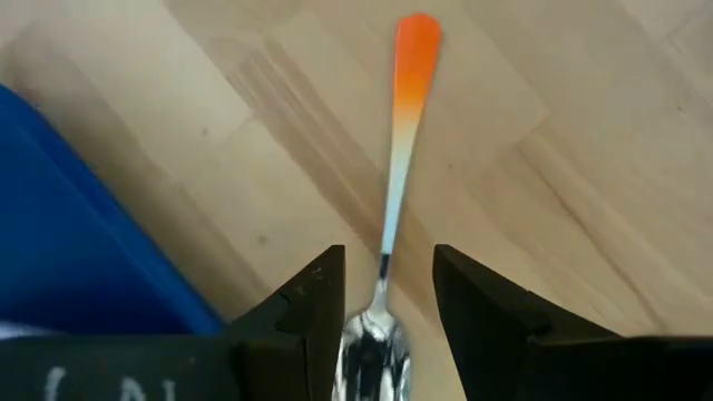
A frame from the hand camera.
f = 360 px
How far into the scene is the spoon at [390, 189], counting from the camera?
(A) 14.6 cm
(B) 8.8 cm
(A)
Distance of the spoon at [390, 189] relative to the spot at pixel [599, 329]?
(A) 9.4 cm
(B) 20.1 cm
(A)
Depth estimate for the spot at pixel [282, 167], please.
(A) 31.8 cm
(B) 15.0 cm
(B)
Estimate the real-world distance between the spot at pixel [682, 181] and the spot at pixel [282, 167].
(A) 7.5 cm
(B) 15.7 cm
(B)
I need to know which is nearer the camera, the spot at pixel [599, 329] or the spot at pixel [660, 69].
(A) the spot at pixel [599, 329]
(B) the spot at pixel [660, 69]
(A)
Depth to the spot at pixel [360, 260], please.
(A) 51.1 cm
(B) 14.8 cm
(C) 33.8 cm
(D) 22.4 cm
(B)
Checking: how far is the spot at pixel [440, 55] from my camera right now?
(A) 14.4 cm
(B) 24.4 cm
(C) 41.6 cm
(D) 70.7 cm
(A)
Could you check if the spot at pixel [682, 181] is closer to the camera than 7.1 cm?
(A) Yes
(B) No
(B)
